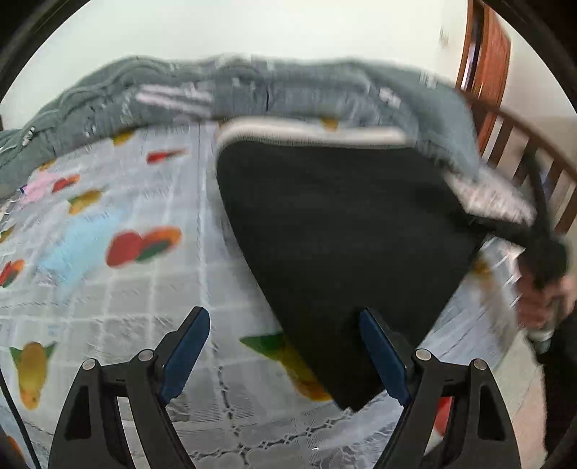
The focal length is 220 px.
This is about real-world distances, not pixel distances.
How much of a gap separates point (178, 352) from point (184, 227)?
14.8 centimetres

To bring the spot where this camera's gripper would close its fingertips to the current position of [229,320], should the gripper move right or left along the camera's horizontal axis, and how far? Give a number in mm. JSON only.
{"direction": "left", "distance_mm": 36}

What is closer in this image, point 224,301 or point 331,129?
point 224,301

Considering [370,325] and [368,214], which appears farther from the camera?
[368,214]

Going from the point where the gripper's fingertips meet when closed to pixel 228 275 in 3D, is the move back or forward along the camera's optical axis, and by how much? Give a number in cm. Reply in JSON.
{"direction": "forward", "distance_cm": 3.1}

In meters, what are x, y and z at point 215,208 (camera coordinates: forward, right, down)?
(0.223, -0.073, -0.044)

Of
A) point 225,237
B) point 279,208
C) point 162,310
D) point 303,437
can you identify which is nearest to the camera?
point 303,437

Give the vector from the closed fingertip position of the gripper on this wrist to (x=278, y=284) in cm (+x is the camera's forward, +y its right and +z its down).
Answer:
(0.4, -0.4, -1.4)

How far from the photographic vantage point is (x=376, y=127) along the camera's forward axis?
474 millimetres

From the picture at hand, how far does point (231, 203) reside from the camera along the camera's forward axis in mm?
173

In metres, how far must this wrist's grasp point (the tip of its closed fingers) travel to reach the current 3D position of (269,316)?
0.018

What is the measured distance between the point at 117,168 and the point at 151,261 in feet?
0.896

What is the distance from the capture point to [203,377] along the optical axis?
10.9 centimetres

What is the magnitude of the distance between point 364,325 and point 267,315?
0.065 metres

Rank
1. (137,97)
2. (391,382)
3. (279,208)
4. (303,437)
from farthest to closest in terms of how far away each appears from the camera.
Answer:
(137,97) > (279,208) > (303,437) > (391,382)

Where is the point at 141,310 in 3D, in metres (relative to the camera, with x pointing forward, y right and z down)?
(0.130, -0.102, 0.043)

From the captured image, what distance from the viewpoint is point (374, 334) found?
0.303 ft

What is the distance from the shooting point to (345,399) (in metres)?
0.101

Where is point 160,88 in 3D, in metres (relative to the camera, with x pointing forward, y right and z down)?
(0.313, -0.258, -0.336)

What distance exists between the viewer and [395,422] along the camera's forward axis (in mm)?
102

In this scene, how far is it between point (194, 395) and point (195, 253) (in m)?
0.112

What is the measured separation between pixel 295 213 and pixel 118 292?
154 millimetres

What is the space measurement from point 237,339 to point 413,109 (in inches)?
27.61

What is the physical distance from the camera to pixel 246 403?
103 millimetres

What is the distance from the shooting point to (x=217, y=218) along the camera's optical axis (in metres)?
0.211

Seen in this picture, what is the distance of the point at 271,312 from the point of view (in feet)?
0.472

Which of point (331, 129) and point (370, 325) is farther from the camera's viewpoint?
point (331, 129)
